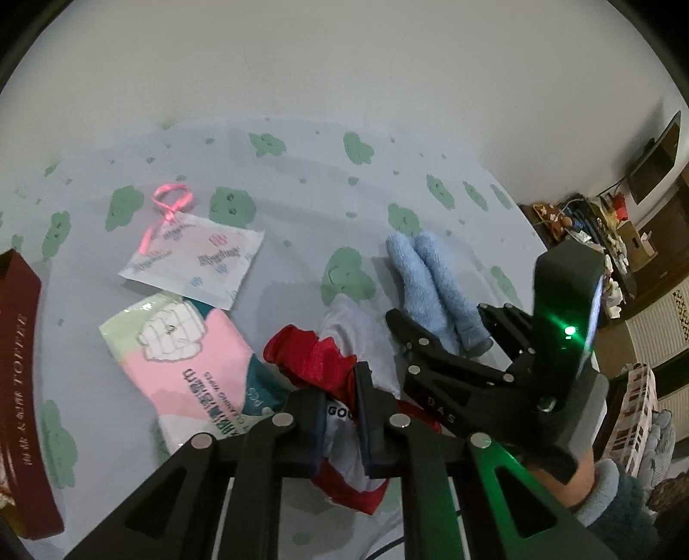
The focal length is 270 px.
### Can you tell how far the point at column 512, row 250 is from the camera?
28.2 cm

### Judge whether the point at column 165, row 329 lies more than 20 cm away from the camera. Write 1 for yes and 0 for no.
0

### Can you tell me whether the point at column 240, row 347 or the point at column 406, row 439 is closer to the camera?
the point at column 406, row 439

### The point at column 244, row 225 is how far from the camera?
20.5 cm

